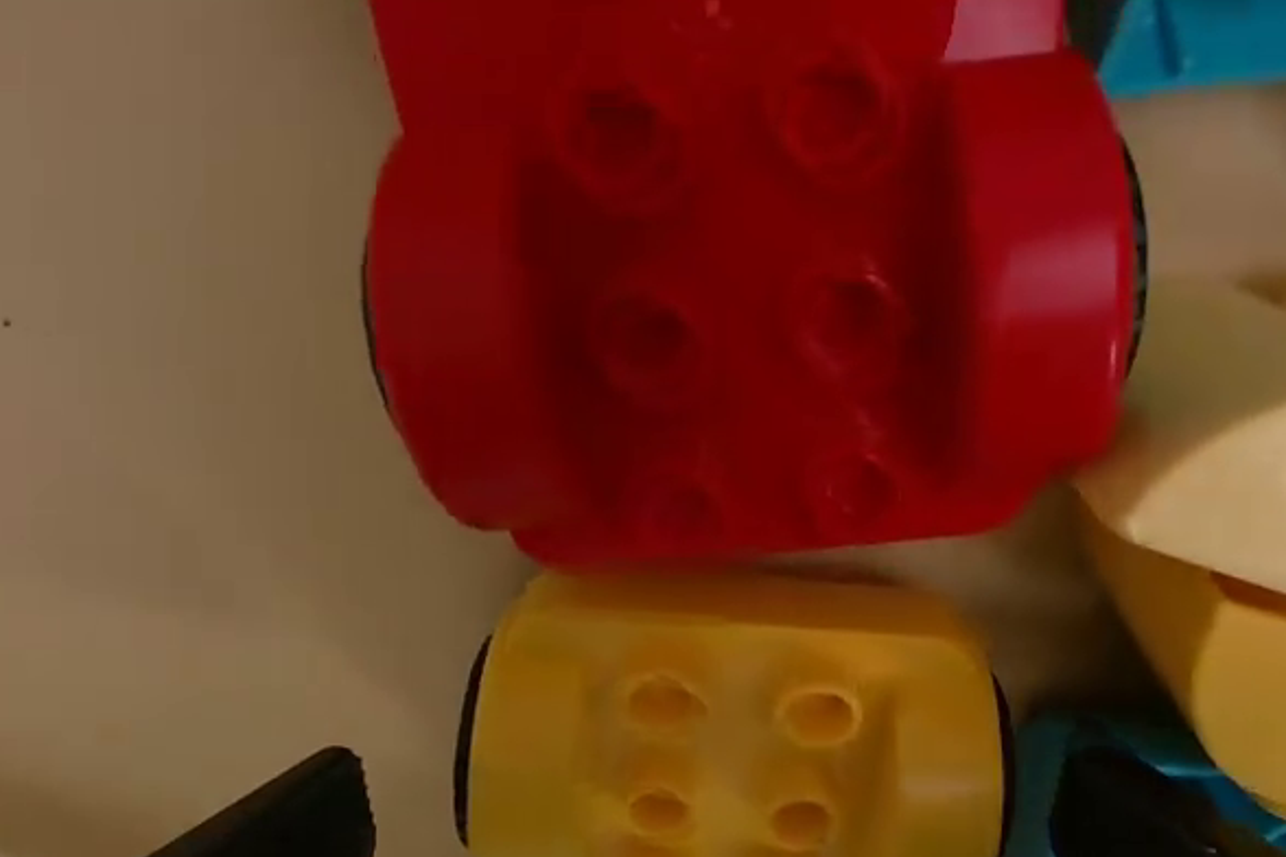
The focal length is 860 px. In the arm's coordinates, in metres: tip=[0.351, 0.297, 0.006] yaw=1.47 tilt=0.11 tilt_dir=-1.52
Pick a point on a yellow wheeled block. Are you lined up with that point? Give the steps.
Yellow wheeled block: at (731, 748)
Going straight down, the gripper lands at: (714, 792)
Offset right in the image ≈ 0.002 m
Offset up in the image ≈ 0.008 m
Image right, in the arm's axes = (cos(yaw), sin(yaw)) = (cos(1.47), sin(1.47)) = (0.101, 0.995)
Image up, in the arm's axes = (-sin(yaw), cos(yaw)) = (-0.995, 0.101)
Move = offset right · image right + offset up · image up = 0.002 · (0.101, 0.995) + 0.008 · (-0.995, 0.101) = (-0.008, 0.003) m
New position = tip + move = (0.351, 0.297) + (-0.008, 0.003) = (0.343, 0.300) m
Length of the move = √((-0.008)² + 0.003²) = 0.009 m
Lined up (within 0.02 m)? 0.009 < 0.02, so yes
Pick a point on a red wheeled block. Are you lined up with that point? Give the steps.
Red wheeled block: at (744, 311)
Going straight down, the gripper lands at: (714, 792)
Offset right in the image ≈ 0.003 m
Offset up in the image ≈ 0.056 m
Image right, in the arm's axes = (cos(yaw), sin(yaw)) = (cos(1.47), sin(1.47)) = (0.101, 0.995)
Image up, in the arm's axes = (-sin(yaw), cos(yaw)) = (-0.995, 0.101)
Move = offset right · image right + offset up · image up = 0.003 · (0.101, 0.995) + 0.056 · (-0.995, 0.101) = (-0.055, 0.009) m
New position = tip + move = (0.351, 0.297) + (-0.055, 0.009) = (0.296, 0.306) m
Length of the move = √((-0.055)² + 0.009²) = 0.056 m
Lined up (within 0.02 m)? 0.056 ≥ 0.02, so no
